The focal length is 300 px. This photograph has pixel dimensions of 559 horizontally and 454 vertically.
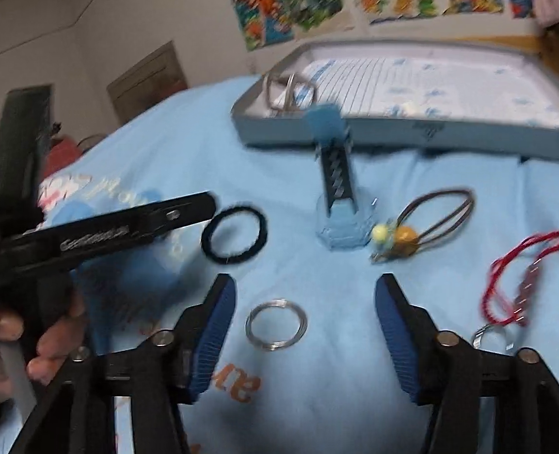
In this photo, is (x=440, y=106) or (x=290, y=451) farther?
(x=440, y=106)

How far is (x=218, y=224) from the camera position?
23.2cm

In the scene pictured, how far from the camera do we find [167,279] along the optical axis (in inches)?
8.20

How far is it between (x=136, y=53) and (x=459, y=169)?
1939 mm

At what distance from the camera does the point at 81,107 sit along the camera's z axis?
1.88 m

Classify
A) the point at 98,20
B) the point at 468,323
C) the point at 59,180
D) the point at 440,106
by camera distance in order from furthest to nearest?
the point at 98,20 > the point at 59,180 > the point at 440,106 > the point at 468,323

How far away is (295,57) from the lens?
1.249 feet

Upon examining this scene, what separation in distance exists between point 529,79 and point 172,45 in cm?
161.7

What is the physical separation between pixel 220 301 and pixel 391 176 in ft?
0.55

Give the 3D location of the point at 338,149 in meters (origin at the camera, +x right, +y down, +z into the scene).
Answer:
(0.036, -0.047, 0.177)

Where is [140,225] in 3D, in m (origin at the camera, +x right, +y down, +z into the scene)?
(-0.062, 0.000, 0.123)

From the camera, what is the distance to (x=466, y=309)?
11.3 centimetres

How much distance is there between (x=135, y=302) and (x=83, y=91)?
8.238ft

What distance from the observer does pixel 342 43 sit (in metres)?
0.38

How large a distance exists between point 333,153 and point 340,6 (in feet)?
3.38

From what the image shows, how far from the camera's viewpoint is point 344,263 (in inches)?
6.95

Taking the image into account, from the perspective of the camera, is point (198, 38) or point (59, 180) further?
point (198, 38)

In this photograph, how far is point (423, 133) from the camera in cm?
20.0

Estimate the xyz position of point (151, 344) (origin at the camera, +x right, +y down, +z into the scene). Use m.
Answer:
(-0.036, 0.034, 0.075)

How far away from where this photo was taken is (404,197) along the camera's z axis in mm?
194

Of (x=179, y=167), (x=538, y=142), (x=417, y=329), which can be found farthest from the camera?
(x=179, y=167)

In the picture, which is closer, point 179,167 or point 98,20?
point 179,167

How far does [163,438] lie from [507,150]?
10.16 inches
